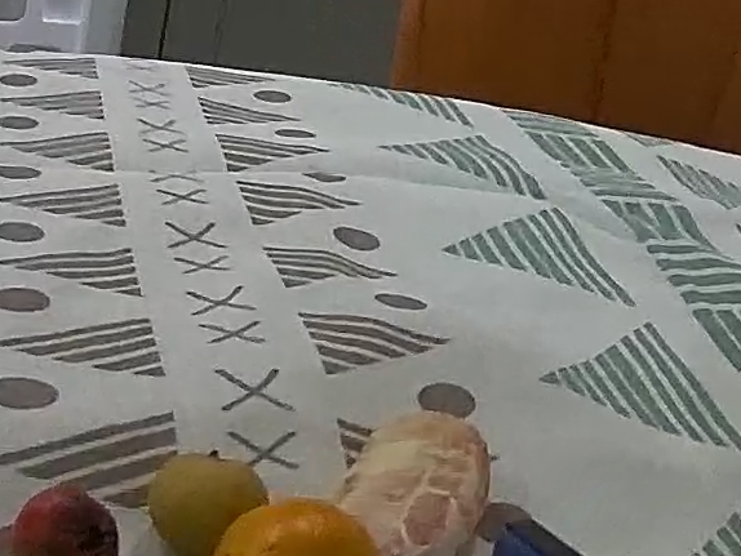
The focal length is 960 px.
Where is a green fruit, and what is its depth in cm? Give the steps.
Location: (203, 506)
Edges: (161, 539), (237, 461)
Size in the image = √((237 − 161)² + (539 − 461)²) = 109 px
Real size ≈ 2.5 cm
Distance = focal length × real size ÷ size in the image = 960 × 2.5 ÷ 109 = 22.0 cm
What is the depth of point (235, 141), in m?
0.411
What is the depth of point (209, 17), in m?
1.666
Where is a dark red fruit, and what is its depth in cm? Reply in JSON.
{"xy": [67, 542], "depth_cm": 19.7}
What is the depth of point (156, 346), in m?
0.278
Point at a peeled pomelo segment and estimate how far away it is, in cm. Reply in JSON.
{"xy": [422, 503], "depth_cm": 22.4}
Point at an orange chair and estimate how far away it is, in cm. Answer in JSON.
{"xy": [613, 0], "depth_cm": 77.1}
